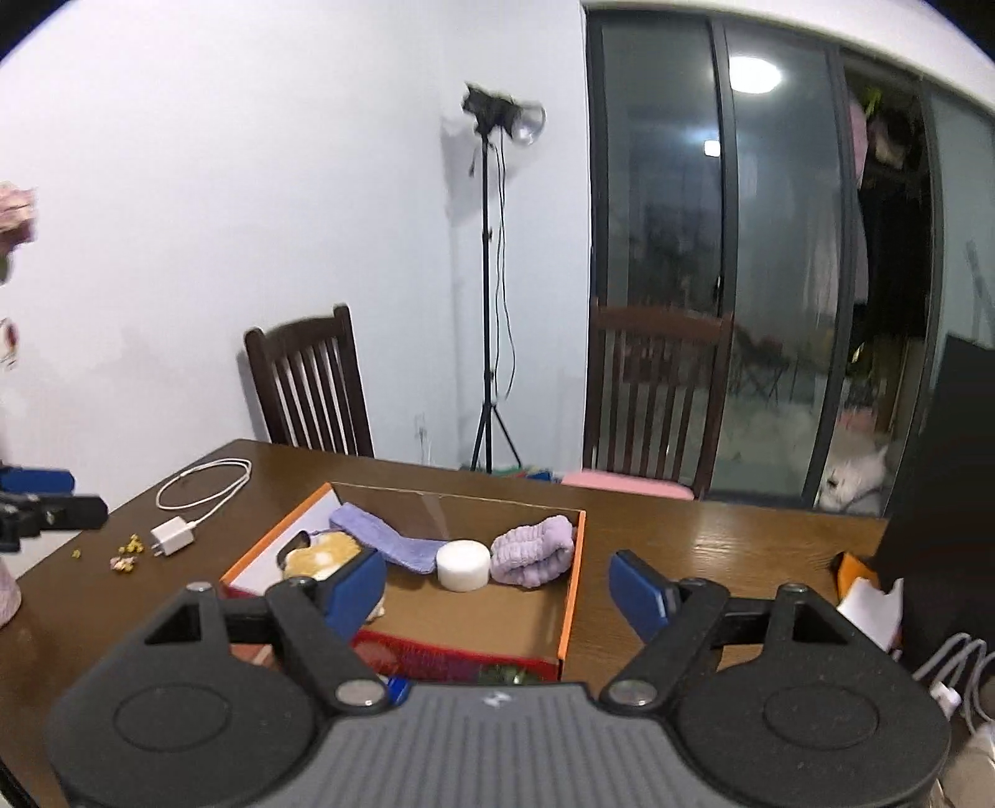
Please work out how wide the cloth near x=530, y=557 is. I need it in millimeters. Number only. Answer: 69
What's the distance from my viewpoint to the cardboard box near x=489, y=635, in millimeters? Number only. Answer: 434
